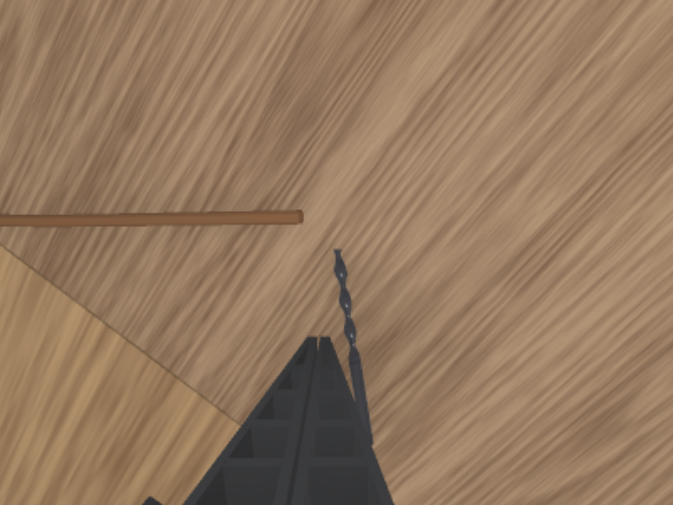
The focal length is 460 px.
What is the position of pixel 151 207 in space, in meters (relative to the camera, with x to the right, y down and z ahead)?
(-0.055, -0.014, 0.139)

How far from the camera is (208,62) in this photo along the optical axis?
12.2 cm

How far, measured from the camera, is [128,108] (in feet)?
0.43

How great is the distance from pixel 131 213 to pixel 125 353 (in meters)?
0.05

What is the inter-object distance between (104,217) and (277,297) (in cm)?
5.7

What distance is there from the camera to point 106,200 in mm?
142

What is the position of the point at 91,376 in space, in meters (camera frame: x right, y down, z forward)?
(-0.083, 0.042, 0.161)

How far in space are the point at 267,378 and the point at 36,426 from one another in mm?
96

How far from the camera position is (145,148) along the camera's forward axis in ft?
0.44

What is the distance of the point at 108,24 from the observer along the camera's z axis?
127 mm

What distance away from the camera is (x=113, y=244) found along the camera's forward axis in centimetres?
14.6

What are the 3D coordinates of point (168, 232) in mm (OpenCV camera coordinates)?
(-50, -6, 139)

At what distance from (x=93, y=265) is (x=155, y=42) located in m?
0.07

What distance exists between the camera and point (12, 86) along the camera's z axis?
0.463ft

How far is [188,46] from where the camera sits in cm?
12.2

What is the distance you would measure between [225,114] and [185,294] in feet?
0.18

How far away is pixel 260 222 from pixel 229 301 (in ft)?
0.10

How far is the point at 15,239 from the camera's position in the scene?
0.512 ft
